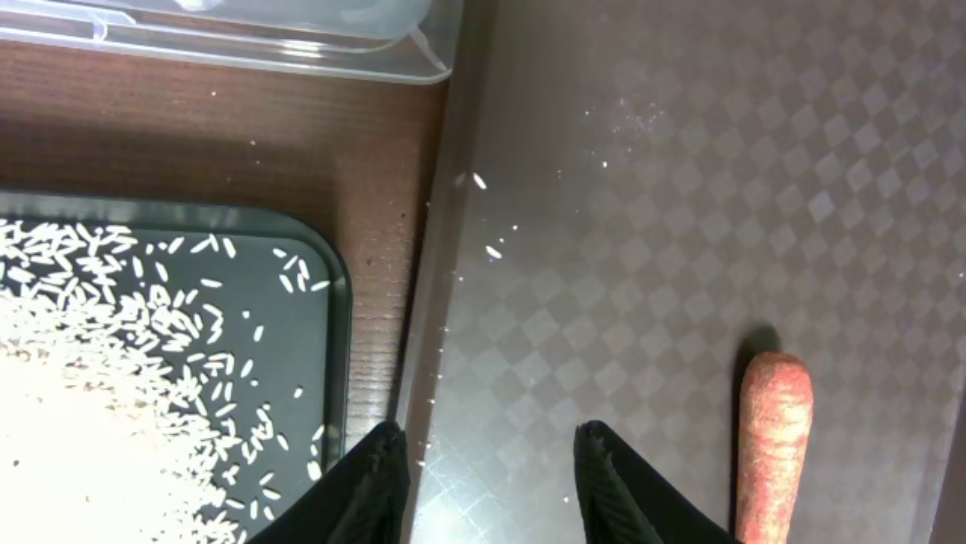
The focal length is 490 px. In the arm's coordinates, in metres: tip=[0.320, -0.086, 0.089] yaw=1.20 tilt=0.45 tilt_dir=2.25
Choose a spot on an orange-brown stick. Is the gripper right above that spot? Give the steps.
Orange-brown stick: at (776, 384)
Spot straight below the gripper: (425, 344)
Error right in the image ≈ 0.146 m
Error up in the image ≈ -0.018 m
Image right, in the arm's axes = (cos(yaw), sin(yaw)) = (cos(1.20), sin(1.20)) = (0.362, 0.932)
Image up, in the arm's axes = (-sin(yaw), cos(yaw)) = (-0.932, 0.362)
Move = error right × image right + error up × image up = 0.146 × (0.362, 0.932) + (-0.018) × (-0.932, 0.362) = (0.070, 0.130) m
Goal = tip + move = (0.320, -0.086) + (0.070, 0.130) = (0.390, 0.044) m
Distance to move = √(0.070² + 0.130²) = 0.148 m
Lined up (within 0.02 m)? 0.148 ≥ 0.02, so no
